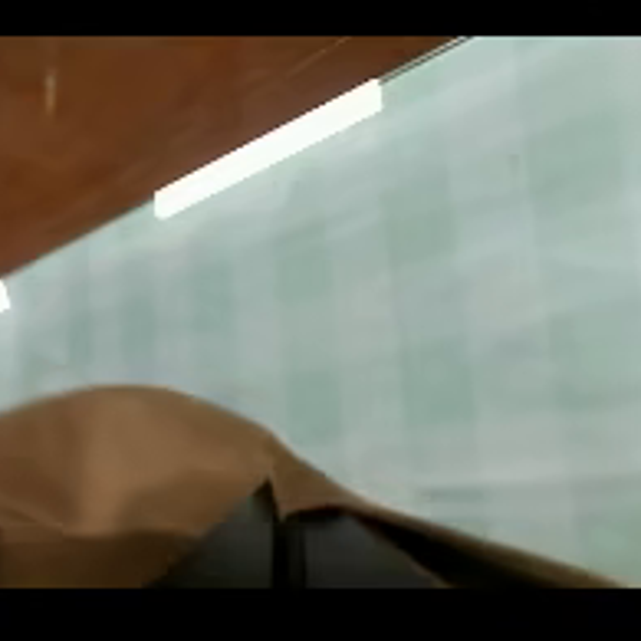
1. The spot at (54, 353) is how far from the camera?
59.7 centimeters.
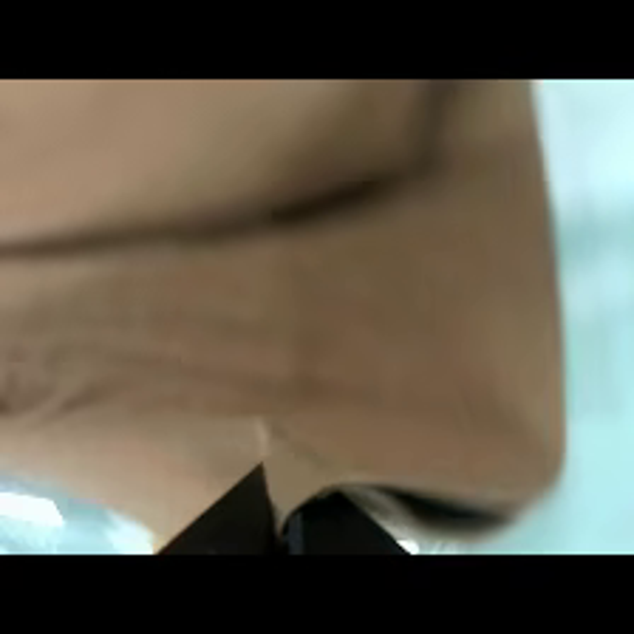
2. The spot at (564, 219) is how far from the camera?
18.3 centimeters.
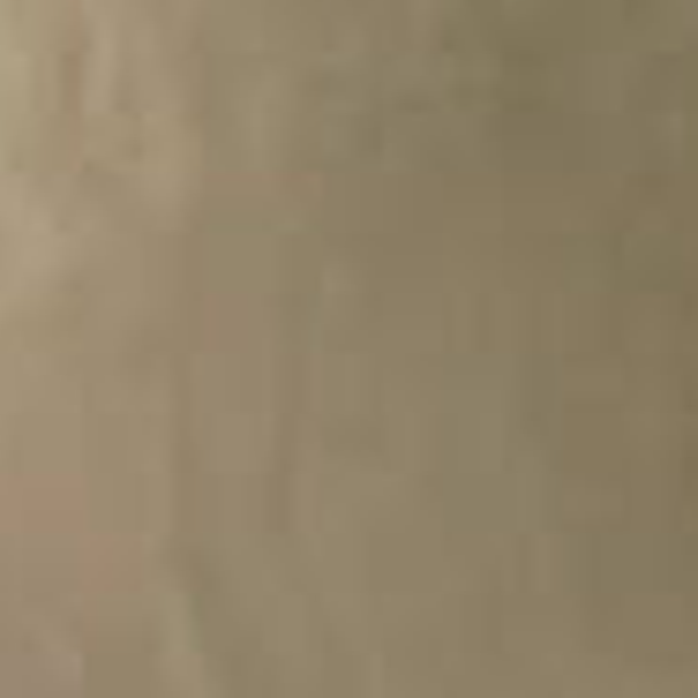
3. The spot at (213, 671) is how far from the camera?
33.1 centimeters.
